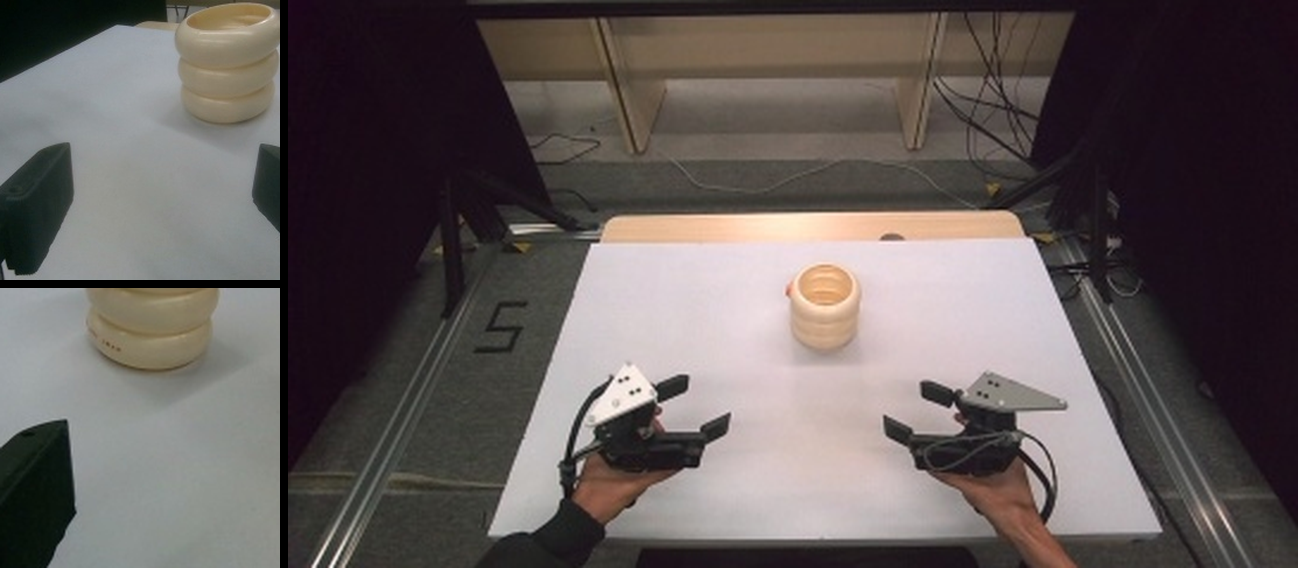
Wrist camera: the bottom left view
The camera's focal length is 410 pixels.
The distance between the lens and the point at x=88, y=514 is 0.23 metres.
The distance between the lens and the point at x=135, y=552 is 0.22 metres.
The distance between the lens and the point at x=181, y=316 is 0.29 metres.
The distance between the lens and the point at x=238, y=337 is 0.37 metres.
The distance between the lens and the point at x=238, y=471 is 0.26 metres.
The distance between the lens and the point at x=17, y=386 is 0.31 metres.
